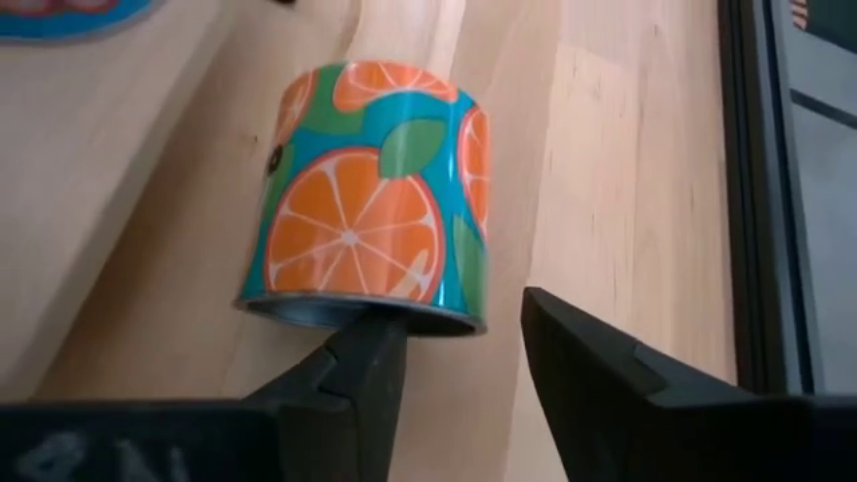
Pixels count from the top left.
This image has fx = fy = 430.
sideways move to the orange-label can seen at 368,201:
Left 0.023 meters.
